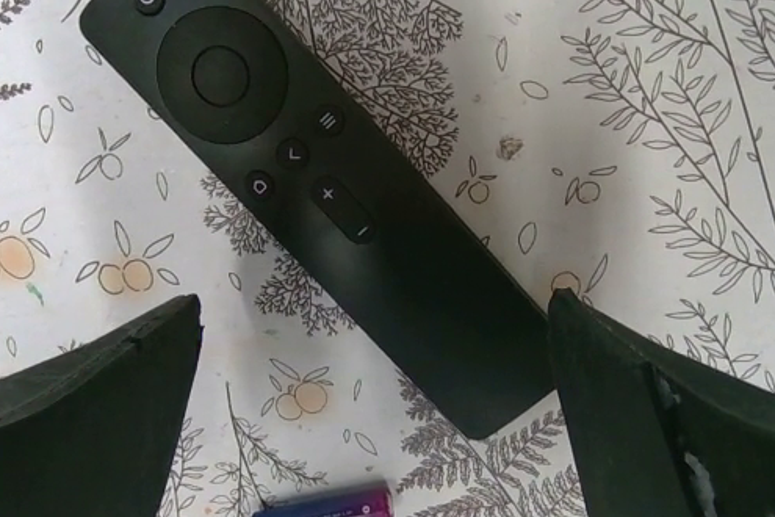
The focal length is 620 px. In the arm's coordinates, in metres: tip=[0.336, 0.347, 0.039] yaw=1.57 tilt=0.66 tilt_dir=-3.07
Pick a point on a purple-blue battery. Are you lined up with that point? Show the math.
Purple-blue battery: pixel (342, 513)
Going straight down, the gripper lands at: (376, 295)
Error right in the image ≈ -0.011 m
Error up in the image ≈ -0.070 m
Image right, in the arm's axes = (cos(yaw), sin(yaw)) = (cos(1.57), sin(1.57)) = (0.001, 1.000)
Image up, in the arm's axes = (-sin(yaw), cos(yaw)) = (-1.000, 0.001)
Move = error right * image right + error up * image up = -0.011 * (0.001, 1.000) + (-0.070) * (-1.000, 0.001) = (0.070, -0.011) m
New position = tip + move = (0.336, 0.347) + (0.070, -0.011) = (0.406, 0.336) m
Length of the move = sqrt(0.070^2 + (-0.011)^2) = 0.071 m
Lined up (within 0.02 m)? 0.071 >= 0.02, so no
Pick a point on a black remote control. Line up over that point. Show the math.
Black remote control: pixel (179, 25)
Going straight down, the gripper lands at: (376, 295)
Error right in the image ≈ -0.047 m
Error up in the image ≈ 0.067 m
Image right, in the arm's axes = (cos(yaw), sin(yaw)) = (cos(1.57), sin(1.57)) = (0.001, 1.000)
Image up, in the arm's axes = (-sin(yaw), cos(yaw)) = (-1.000, 0.001)
Move = error right * image right + error up * image up = -0.047 * (0.001, 1.000) + 0.067 * (-1.000, 0.001) = (-0.067, -0.047) m
New position = tip + move = (0.336, 0.347) + (-0.067, -0.047) = (0.269, 0.300) m
Length of the move = sqrt((-0.067)^2 + (-0.047)^2) = 0.082 m
Lined up before the move (within 0.02 m)? 0.082 >= 0.02, so no
